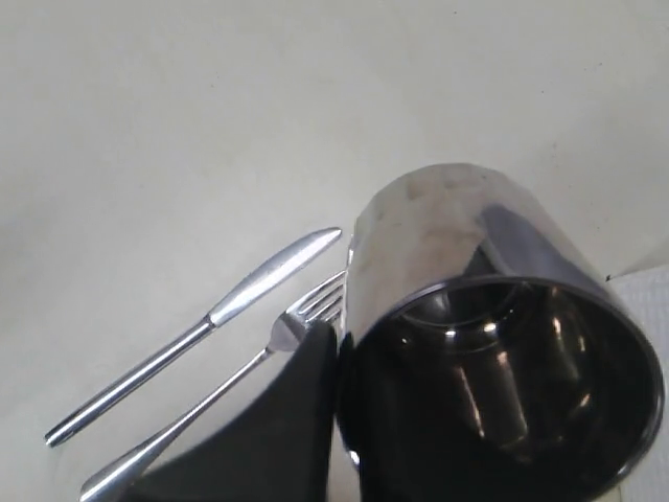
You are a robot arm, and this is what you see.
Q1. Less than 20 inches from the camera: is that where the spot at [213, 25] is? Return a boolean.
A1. True

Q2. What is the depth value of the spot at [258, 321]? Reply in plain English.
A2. I'd estimate 13.0 inches.

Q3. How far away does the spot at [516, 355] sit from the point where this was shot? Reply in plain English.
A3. 5.8 inches or so.

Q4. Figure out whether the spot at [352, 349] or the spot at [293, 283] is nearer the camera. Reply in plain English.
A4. It looks like the spot at [352, 349] is nearer.

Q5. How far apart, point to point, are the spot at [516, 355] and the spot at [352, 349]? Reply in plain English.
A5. Roughly 2.7 inches in a straight line.

